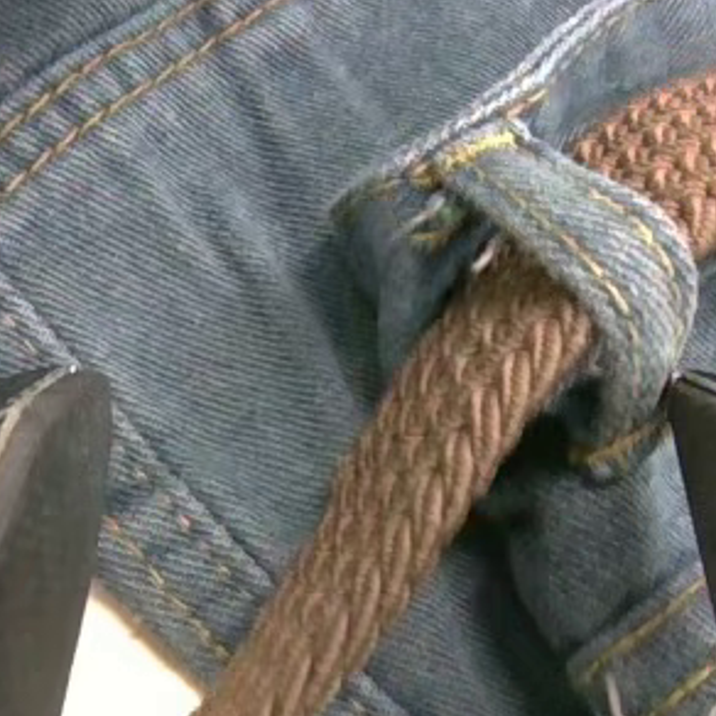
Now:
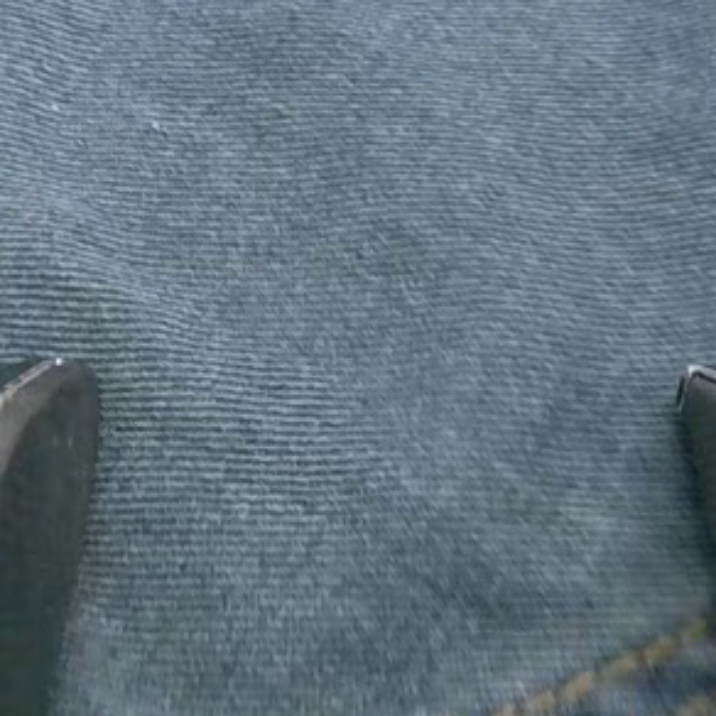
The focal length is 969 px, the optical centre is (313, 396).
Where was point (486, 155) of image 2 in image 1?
out of view
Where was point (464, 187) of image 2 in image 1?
out of view
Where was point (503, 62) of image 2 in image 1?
out of view
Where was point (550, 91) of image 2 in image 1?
out of view
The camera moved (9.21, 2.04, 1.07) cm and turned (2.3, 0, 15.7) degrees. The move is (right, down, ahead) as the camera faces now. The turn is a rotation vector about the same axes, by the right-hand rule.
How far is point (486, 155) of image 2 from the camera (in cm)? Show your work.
Match in image 1: out of view, so can't triangulate
Depth by eye ≈ 11.3 cm
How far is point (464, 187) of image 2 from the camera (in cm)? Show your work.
Match in image 1: out of view, so can't triangulate
Depth by eye ≈ 11.2 cm
